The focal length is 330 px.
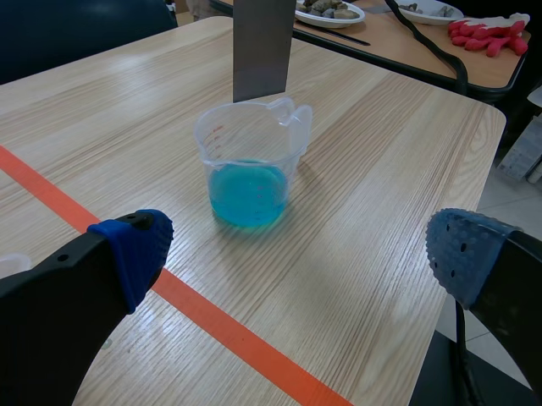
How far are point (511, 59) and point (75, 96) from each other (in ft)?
2.58

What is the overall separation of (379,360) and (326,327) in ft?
0.14

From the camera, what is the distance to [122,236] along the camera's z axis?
0.275ft

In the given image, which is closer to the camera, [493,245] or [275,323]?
[493,245]

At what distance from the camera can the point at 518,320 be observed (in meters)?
0.08

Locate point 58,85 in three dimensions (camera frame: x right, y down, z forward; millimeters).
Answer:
(-301, -174, 461)

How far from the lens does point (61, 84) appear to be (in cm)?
46.3

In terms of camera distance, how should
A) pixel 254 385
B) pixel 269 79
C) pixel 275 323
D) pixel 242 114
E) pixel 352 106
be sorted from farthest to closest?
pixel 352 106 → pixel 269 79 → pixel 242 114 → pixel 275 323 → pixel 254 385

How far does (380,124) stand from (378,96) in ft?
0.27

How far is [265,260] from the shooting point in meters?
0.29

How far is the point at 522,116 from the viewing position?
1.45 meters

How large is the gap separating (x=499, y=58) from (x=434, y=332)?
2.085ft

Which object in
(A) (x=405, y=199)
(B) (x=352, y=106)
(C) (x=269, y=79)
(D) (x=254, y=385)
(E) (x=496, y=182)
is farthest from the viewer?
(E) (x=496, y=182)

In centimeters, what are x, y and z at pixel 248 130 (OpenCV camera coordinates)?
(-2.4, -7.6, 31.9)

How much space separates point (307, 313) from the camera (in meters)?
0.26

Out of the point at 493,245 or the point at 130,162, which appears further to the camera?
the point at 130,162

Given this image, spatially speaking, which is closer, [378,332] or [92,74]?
[378,332]

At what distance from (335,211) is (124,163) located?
0.760 ft

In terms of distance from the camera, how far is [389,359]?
239 millimetres

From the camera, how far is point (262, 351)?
9.31 inches

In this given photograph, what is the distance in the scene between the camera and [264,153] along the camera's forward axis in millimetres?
336

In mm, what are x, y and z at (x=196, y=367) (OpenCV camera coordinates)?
(-52, 108, 226)

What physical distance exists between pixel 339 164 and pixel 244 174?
164 mm
